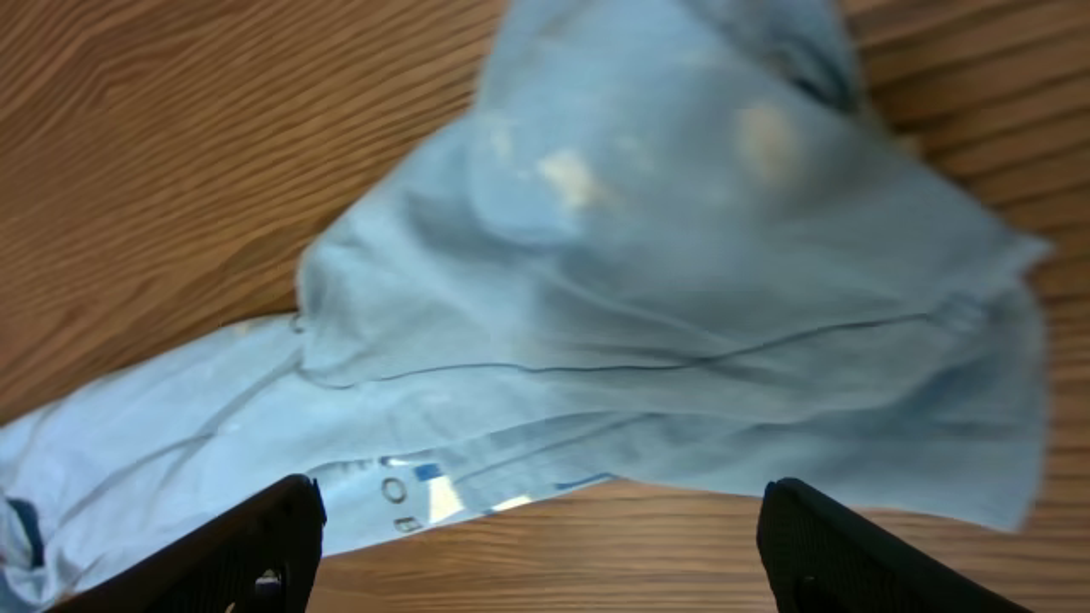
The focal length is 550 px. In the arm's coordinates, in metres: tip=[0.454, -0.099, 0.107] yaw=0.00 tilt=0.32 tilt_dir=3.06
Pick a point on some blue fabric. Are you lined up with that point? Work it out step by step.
Blue fabric: at (656, 288)
Where the gripper would land: (627, 315)
Error right in the picture ≈ 0.008 m
Error up in the picture ≈ 0.010 m
Picture right, in the arm's axes = (cos(yaw), sin(yaw)) = (cos(0.00), sin(0.00)) = (1.000, 0.000)
Picture up, in the arm's axes = (-sin(yaw), cos(yaw)) = (0.000, 1.000)
Move = error right × picture right + error up × picture up = 0.008 × (1.000, 0.000) + 0.010 × (0.000, 1.000) = (0.008, 0.010) m
New position = tip + move = (0.454, -0.099) + (0.008, 0.010) = (0.462, -0.089) m
Length of the move = √(0.008² + 0.010²) = 0.013 m
Lined up (within 0.02 m)? 0.013 < 0.02, so yes
